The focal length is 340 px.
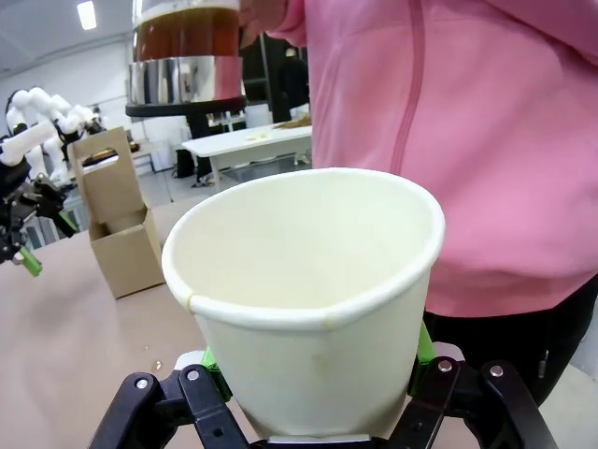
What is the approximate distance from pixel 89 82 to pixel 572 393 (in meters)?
6.971

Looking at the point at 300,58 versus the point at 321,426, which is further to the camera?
the point at 300,58

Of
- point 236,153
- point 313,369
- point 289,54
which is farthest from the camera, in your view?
point 289,54

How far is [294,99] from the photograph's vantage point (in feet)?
14.231

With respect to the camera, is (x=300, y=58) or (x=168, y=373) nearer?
(x=168, y=373)

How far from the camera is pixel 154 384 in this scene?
0.298 ft

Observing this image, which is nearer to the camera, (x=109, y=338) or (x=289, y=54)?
(x=109, y=338)

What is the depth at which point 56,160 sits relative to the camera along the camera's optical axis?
7.484ft

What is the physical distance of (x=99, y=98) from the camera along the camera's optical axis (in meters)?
4.962

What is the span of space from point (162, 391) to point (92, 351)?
0.323m

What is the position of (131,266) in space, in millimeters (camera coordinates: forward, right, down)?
(426, -230, 47)

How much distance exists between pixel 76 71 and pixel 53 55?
0.584 meters

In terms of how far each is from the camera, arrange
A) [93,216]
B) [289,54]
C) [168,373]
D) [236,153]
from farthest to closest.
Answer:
1. [289,54]
2. [236,153]
3. [93,216]
4. [168,373]

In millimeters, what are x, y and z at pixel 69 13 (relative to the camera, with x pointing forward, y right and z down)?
(2855, -2838, -2695)

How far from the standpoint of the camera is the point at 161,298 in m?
0.423

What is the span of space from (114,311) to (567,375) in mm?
1616

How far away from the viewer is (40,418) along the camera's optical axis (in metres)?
0.231

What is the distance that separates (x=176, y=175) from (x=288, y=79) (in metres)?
2.197

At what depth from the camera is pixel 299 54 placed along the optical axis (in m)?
4.074

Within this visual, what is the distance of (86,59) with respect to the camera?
4.598 m

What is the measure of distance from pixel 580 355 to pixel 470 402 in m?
1.671

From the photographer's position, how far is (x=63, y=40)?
372.6 centimetres

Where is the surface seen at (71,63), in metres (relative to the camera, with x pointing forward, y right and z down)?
(4.479, -3.995, -2.956)
